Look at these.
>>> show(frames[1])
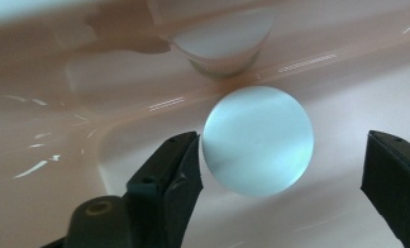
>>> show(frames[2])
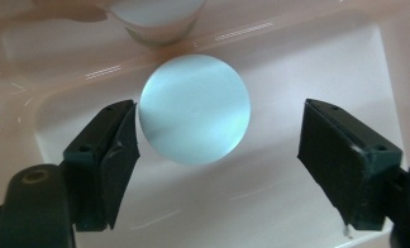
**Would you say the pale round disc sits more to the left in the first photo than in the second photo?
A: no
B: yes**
A

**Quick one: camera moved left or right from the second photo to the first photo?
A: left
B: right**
A

